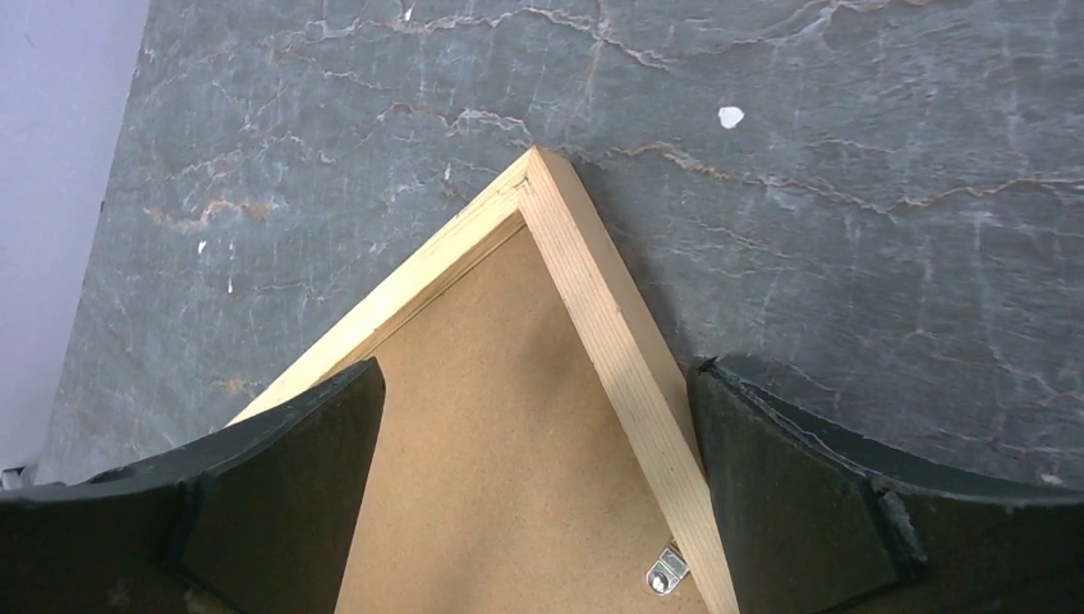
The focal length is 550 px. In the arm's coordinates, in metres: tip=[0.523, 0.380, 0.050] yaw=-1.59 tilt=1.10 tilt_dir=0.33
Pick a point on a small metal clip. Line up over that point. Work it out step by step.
Small metal clip: at (667, 569)
Spot straight below the gripper: (585, 370)
Error right in the image: about 0.026 m
Error up in the image: about -0.056 m
Image right, in the arm's axes = (cos(yaw), sin(yaw)) = (cos(-1.59), sin(-1.59)) = (-0.019, -1.000)
Image up, in the arm's axes = (-sin(yaw), cos(yaw)) = (1.000, -0.019)
Move = error right * image right + error up * image up = 0.026 * (-0.019, -1.000) + (-0.056) * (1.000, -0.019) = (-0.056, -0.025) m
Goal = tip + move = (0.523, 0.380) + (-0.056, -0.025) = (0.467, 0.355) m
Distance to move = sqrt((-0.056)^2 + (-0.025)^2) = 0.061 m
Lined up before the move (within 0.02 m)? 0.061 >= 0.02, so no
